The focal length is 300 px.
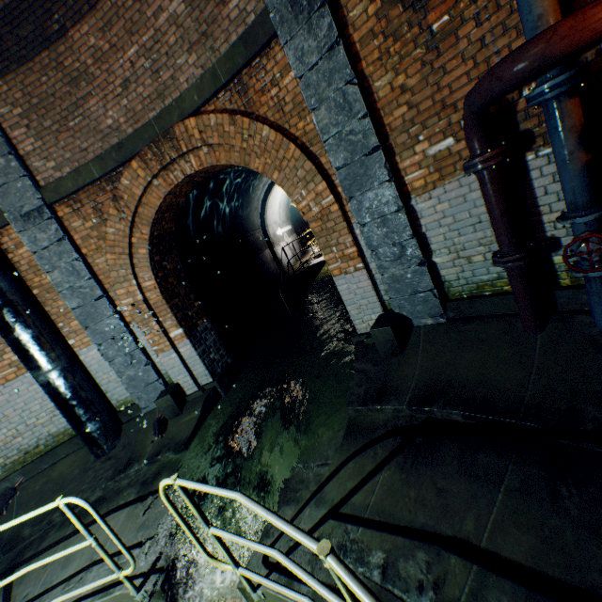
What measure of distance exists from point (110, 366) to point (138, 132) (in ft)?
14.0

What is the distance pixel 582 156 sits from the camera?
2.40 meters

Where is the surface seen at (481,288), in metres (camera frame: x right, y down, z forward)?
(2.27, -0.16, 3.79)

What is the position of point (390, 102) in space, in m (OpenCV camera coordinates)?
(1.03, -2.27, 3.45)

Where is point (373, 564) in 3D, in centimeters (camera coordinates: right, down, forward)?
(55, 198, 225)

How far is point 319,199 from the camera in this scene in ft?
14.2

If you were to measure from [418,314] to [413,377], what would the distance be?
0.92 meters

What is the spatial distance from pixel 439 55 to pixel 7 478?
30.2ft

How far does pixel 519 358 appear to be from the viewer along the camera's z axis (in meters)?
3.20

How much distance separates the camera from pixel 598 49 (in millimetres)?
2291

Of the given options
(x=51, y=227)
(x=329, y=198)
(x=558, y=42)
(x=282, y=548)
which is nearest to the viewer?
(x=558, y=42)

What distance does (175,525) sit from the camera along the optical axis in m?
3.63

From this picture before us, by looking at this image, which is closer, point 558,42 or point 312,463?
point 558,42

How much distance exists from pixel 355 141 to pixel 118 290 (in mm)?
4857

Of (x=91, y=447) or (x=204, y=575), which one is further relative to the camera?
(x=91, y=447)

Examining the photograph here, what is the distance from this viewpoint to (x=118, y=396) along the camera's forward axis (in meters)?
6.17

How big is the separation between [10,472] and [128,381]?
2625 millimetres

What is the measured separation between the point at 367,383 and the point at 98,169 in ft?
18.5

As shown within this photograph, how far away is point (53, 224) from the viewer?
5277 mm

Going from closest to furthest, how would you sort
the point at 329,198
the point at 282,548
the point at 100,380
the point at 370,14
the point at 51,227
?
the point at 282,548 → the point at 370,14 → the point at 329,198 → the point at 51,227 → the point at 100,380

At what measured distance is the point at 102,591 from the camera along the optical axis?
3145mm

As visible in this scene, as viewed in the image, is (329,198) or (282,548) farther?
(329,198)

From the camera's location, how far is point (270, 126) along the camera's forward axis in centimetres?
425
